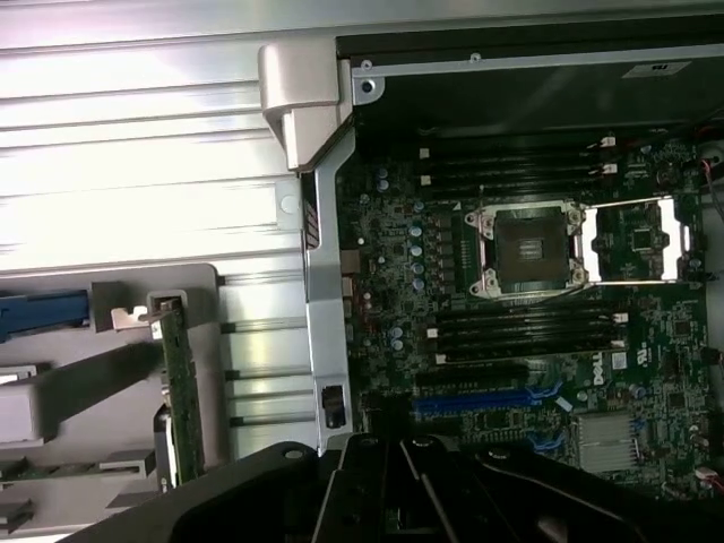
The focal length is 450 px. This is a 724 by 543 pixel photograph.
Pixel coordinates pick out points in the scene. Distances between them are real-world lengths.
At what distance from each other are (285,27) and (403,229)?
0.191m

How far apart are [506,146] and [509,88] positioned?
0.368ft

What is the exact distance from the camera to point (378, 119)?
29.0 centimetres

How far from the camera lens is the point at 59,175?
36.4cm

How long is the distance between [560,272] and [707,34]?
183mm

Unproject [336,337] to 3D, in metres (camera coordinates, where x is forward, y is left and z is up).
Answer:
(0.203, 0.011, -0.028)

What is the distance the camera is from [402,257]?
351mm

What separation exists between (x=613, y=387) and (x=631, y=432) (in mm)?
39

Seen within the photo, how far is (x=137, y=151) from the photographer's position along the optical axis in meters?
0.364

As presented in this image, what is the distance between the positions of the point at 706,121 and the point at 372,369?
1.079 feet

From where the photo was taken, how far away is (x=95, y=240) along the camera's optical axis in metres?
0.367

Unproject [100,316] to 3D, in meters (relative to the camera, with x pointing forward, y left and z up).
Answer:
(0.330, 0.195, -0.029)

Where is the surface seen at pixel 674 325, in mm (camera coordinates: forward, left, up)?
(357, -255, -39)

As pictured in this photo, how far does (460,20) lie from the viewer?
36.0 cm

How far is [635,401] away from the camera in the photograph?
35.8cm

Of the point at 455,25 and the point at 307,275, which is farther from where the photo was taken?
the point at 455,25

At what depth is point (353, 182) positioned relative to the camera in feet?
1.146

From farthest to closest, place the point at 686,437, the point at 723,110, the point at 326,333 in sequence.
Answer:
1. the point at 686,437
2. the point at 723,110
3. the point at 326,333

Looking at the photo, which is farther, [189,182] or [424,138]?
[189,182]

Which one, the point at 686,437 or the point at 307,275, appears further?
the point at 686,437

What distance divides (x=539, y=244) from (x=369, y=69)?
0.215 metres

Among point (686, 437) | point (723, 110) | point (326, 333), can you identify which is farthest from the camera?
point (686, 437)

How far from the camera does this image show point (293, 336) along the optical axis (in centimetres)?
37.1
